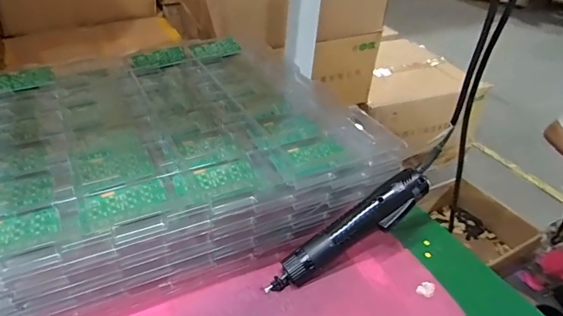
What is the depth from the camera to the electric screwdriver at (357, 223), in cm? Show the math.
Edges: (266, 292), (423, 174)
Actual size across the view ≈ 23.0 cm
Size in pixels = √((423 − 266)² + (292 − 174)²) = 196 px
Focal length ≈ 410 px
Distance from the camera = focal length × actual size / size in pixels = 410 × 23.0 / 196 = 48.1 cm
